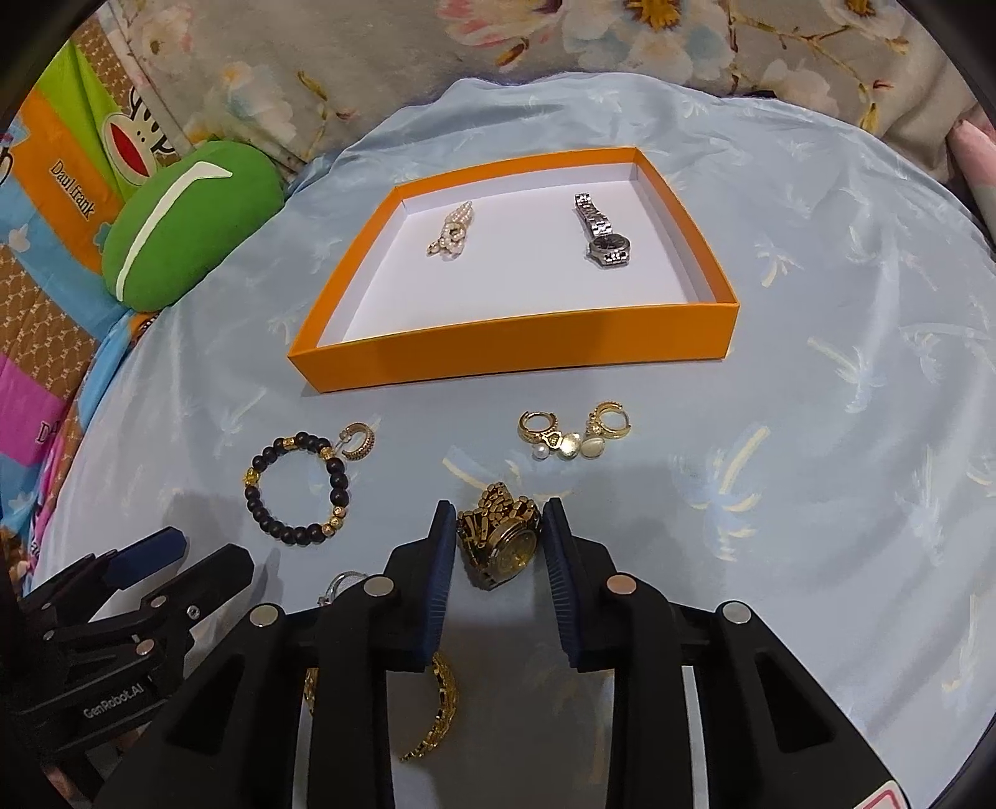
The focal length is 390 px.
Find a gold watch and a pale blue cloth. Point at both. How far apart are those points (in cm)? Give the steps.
Gold watch: at (501, 541), depth: about 11.6 cm
Pale blue cloth: at (809, 310), depth: about 15.0 cm
Gap across the image: about 18.9 cm
Depth gap = 15.0 - 11.6 = 3.4 cm
Distance = sqrt(gap across the image^2 + depth gap^2) = sqrt(18.9^2 + 3.4^2) = 19.2 cm
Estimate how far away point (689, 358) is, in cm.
15.0
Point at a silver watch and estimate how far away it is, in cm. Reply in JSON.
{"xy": [602, 231], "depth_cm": 21.0}
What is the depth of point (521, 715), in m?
0.094
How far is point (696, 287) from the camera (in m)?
0.170
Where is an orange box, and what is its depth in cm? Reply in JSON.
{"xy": [516, 348], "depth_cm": 15.6}
